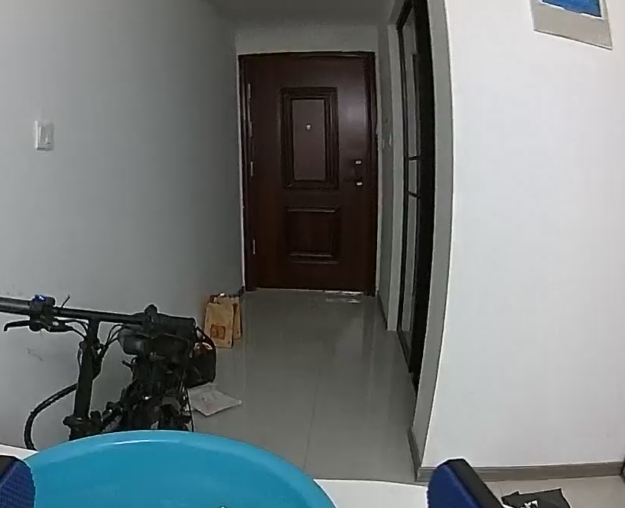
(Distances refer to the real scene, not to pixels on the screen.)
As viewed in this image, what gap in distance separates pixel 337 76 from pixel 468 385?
3188mm

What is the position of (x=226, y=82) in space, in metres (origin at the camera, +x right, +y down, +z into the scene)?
(-0.651, -1.432, 3.665)

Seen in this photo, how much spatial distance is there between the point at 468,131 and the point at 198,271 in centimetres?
204.9

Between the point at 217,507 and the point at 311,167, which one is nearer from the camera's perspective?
the point at 217,507

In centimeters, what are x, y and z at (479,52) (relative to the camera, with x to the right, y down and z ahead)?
(56.5, -66.8, 138.3)

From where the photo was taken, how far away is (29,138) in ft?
3.949

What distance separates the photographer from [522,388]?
5.142ft

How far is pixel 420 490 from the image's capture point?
0.540 m

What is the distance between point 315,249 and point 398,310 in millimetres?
1161

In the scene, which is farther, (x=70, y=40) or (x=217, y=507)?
(x=70, y=40)

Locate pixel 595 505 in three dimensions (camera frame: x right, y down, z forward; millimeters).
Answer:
(1164, 893, 1402)

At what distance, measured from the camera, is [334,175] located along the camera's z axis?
4.178m

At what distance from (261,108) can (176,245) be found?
6.690 ft

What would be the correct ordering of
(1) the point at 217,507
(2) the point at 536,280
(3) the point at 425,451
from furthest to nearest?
(3) the point at 425,451
(2) the point at 536,280
(1) the point at 217,507

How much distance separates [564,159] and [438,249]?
57.7cm

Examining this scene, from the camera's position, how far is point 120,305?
6.045 feet

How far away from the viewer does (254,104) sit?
4.114 metres

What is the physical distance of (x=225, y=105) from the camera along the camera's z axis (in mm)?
3613

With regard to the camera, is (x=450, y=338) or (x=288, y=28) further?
(x=288, y=28)

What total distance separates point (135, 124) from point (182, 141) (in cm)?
66.2

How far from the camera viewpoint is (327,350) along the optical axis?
2.967 meters

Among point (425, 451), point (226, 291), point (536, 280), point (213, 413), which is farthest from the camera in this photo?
point (226, 291)

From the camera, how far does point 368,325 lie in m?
3.489
